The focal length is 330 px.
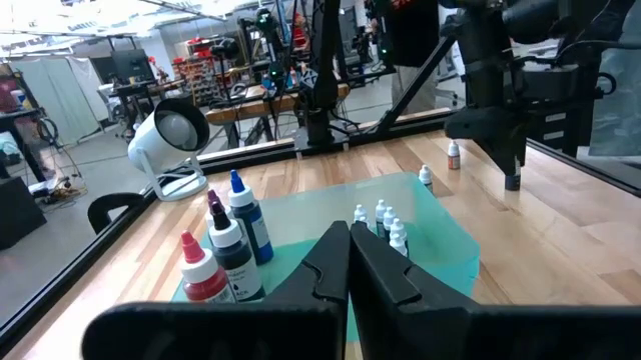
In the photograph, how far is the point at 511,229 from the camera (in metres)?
0.38

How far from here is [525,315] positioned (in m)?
0.04

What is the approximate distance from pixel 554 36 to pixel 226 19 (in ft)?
14.48

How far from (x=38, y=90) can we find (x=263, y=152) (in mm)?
4413

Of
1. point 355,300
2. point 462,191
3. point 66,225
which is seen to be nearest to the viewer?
point 355,300

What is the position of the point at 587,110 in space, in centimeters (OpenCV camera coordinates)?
(66.3, -18.3, 80.4)

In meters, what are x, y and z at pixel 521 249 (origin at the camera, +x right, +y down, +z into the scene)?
(0.213, 0.071, 0.346)

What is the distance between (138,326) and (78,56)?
5.15m

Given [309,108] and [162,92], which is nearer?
[309,108]

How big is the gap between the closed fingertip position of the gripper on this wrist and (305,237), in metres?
0.33

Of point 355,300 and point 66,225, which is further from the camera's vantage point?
point 66,225

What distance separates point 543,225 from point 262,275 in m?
0.33

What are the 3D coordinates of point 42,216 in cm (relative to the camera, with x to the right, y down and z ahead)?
(-247.5, 29.3, 282.7)

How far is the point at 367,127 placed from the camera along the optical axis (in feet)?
2.63

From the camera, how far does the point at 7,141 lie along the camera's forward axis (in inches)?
135.14

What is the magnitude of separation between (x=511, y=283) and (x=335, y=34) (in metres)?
0.52

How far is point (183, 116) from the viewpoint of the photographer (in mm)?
660

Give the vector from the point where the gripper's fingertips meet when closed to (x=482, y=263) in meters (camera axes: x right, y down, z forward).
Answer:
(0.157, 0.065, 0.229)

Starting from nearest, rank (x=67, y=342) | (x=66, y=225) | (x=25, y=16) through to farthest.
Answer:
(x=67, y=342) < (x=66, y=225) < (x=25, y=16)

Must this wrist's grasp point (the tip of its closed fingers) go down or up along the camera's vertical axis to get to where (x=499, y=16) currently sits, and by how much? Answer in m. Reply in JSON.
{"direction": "up", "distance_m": 0.216}

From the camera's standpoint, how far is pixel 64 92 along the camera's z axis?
3.93 m

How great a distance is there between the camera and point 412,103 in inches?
35.61

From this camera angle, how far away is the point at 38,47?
3711 mm

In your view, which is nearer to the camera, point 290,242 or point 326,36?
point 290,242

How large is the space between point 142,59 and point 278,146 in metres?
4.27

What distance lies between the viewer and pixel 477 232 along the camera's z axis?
0.39 meters

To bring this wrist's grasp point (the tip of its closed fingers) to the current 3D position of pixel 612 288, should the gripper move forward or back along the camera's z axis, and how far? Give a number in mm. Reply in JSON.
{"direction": "forward", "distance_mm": 170}
